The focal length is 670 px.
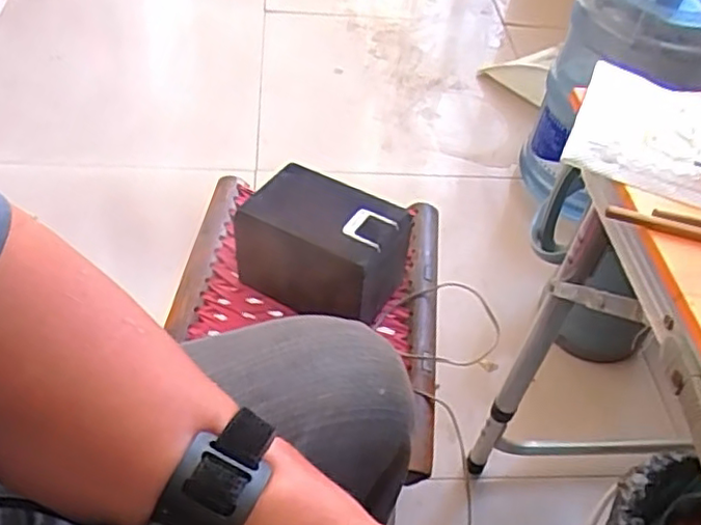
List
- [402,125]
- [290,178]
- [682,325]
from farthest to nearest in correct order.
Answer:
1. [402,125]
2. [290,178]
3. [682,325]

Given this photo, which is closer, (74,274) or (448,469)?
(74,274)

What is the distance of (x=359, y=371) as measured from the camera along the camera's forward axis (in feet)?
1.331

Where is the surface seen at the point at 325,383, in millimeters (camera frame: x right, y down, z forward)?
(-15, 71, 395)

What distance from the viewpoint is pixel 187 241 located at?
1.216 metres

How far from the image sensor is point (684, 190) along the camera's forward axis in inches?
16.33

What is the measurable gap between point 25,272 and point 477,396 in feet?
2.713

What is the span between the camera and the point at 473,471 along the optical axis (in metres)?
0.838

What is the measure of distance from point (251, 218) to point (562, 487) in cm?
54.6

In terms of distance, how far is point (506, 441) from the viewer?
81.0 centimetres

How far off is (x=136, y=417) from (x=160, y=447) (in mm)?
16

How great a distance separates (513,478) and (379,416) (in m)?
0.538

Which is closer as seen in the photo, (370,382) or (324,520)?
(324,520)

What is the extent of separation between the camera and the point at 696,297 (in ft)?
1.196

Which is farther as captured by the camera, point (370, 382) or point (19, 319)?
point (370, 382)

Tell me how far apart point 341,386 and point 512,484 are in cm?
56.2

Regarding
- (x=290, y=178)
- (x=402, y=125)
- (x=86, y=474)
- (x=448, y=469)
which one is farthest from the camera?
(x=402, y=125)

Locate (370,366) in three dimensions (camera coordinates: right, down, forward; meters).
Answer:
(0.012, 0.064, 0.411)

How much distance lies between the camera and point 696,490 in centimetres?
62.2

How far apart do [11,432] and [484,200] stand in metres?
1.017

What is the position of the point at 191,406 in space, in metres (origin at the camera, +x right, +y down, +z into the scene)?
(-0.069, 0.062, 0.289)

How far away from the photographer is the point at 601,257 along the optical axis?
529mm

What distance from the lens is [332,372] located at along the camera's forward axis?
400mm
